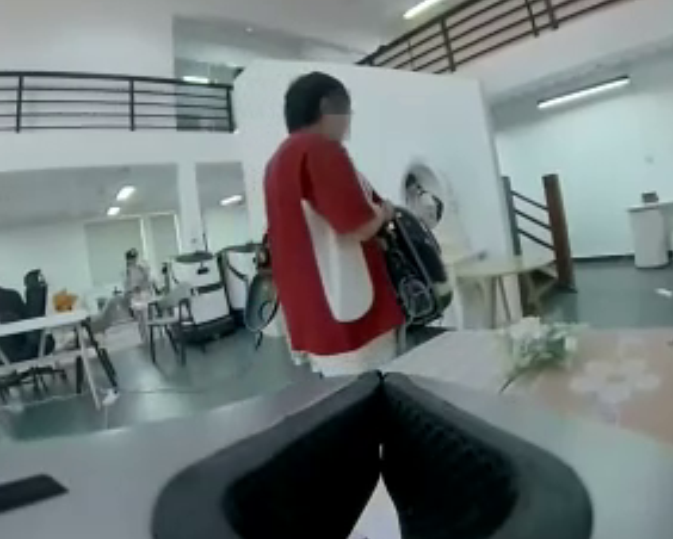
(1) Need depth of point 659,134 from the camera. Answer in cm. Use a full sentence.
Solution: From the lens, point 659,134 is about 304.9 cm away.
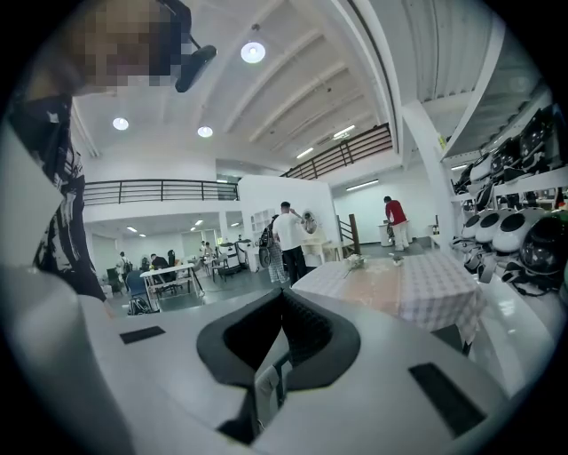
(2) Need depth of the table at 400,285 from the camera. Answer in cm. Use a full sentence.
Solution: From the lens, the table at 400,285 is about 56.8 cm away.
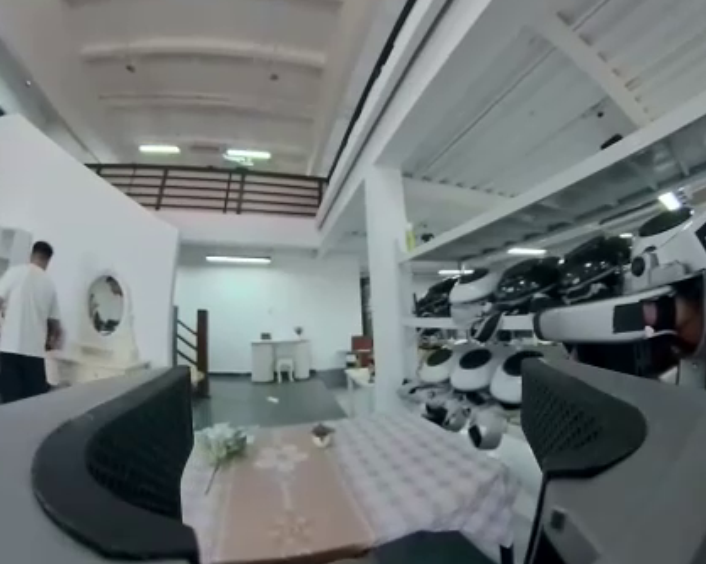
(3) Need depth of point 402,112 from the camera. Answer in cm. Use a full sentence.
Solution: From the lens, point 402,112 is about 136.5 cm away.
